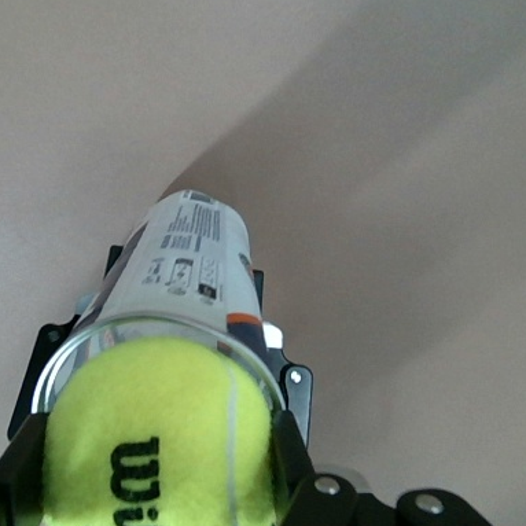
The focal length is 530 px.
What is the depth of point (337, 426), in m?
0.409
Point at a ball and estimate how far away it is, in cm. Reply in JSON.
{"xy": [157, 470], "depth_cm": 12.5}
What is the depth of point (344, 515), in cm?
10.3
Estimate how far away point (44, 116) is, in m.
0.337
